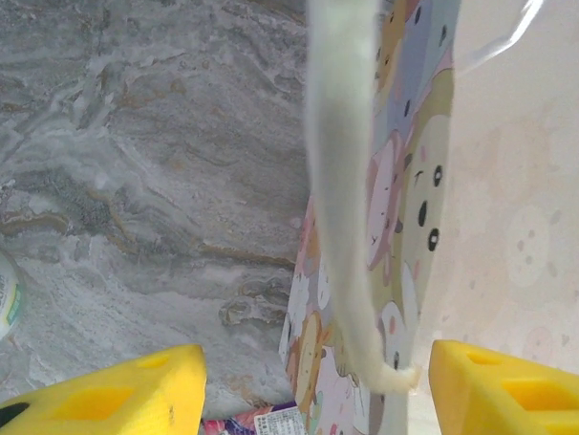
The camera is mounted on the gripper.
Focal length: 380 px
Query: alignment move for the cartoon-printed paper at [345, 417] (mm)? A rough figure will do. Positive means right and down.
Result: (12, 58)
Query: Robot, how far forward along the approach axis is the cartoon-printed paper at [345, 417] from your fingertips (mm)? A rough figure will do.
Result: 28
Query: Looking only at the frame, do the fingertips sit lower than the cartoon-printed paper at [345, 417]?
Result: no
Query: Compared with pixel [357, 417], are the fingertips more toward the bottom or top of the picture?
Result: top
